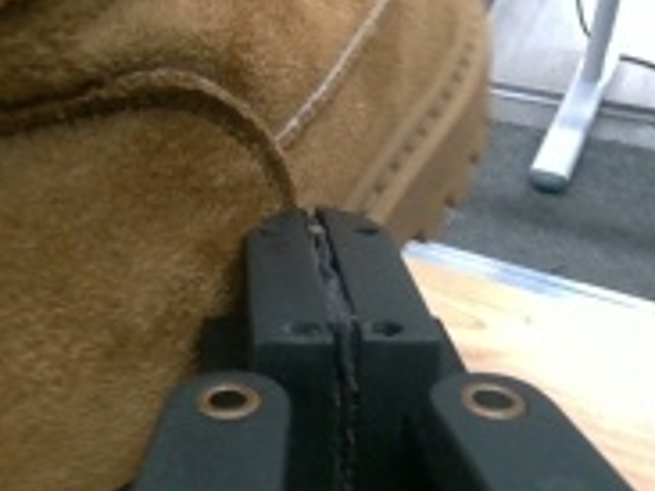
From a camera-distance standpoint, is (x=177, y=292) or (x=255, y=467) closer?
(x=255, y=467)

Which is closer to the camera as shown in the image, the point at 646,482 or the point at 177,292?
the point at 177,292

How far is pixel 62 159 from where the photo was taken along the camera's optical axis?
0.10 metres

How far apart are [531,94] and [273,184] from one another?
1.63 meters

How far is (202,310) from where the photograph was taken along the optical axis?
0.342ft

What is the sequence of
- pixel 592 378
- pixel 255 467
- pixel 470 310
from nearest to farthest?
pixel 255 467 < pixel 592 378 < pixel 470 310

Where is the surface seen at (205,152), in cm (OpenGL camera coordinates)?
(-1.9, 1.5, -12.0)

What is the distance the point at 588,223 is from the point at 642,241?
0.288ft

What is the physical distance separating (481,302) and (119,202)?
32.1 centimetres

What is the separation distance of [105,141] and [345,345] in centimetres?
4.8

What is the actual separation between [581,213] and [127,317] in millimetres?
1371

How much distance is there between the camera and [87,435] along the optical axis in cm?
10.4

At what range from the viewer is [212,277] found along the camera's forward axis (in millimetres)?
110

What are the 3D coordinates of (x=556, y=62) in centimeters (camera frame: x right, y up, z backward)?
(49.2, 39.9, -174.5)

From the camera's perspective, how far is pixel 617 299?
1.26m

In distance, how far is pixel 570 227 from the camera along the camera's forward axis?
1.38 m

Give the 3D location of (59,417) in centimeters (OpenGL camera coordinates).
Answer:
(-4.1, -2.6, -11.4)

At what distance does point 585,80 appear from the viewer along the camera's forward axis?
163.2 cm

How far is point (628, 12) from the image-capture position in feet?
6.20

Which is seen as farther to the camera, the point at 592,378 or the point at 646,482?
the point at 592,378

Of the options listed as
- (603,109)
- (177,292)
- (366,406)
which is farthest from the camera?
(603,109)

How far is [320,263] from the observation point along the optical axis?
0.10 m

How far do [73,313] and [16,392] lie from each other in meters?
0.01
